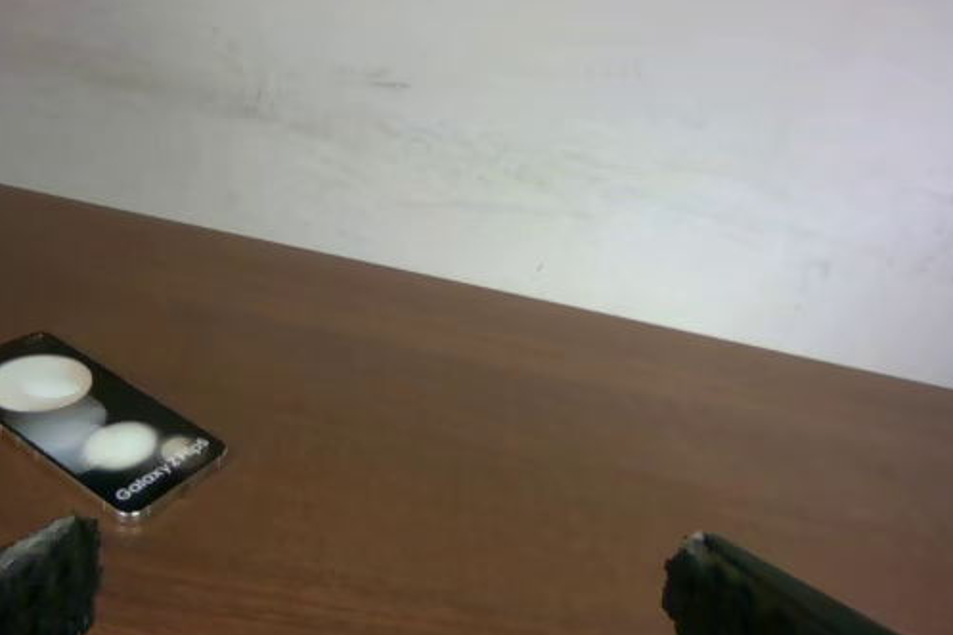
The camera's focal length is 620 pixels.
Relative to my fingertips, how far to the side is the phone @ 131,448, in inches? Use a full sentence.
The sideways correction needed to align the end effector with the phone @ 131,448 is 5.6 in to the left.

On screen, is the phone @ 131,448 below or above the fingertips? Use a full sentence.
In the picture, the phone @ 131,448 is above the fingertips.

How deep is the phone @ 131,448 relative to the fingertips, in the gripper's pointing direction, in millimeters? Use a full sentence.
Moving straight along its axis, the tool tip reaches the level of the phone @ 131,448 after 202 mm.

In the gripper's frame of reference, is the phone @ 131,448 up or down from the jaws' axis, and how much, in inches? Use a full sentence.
The up/down offset of the phone @ 131,448 from the tool axis, in gripper coordinates, is 4.9 in down.

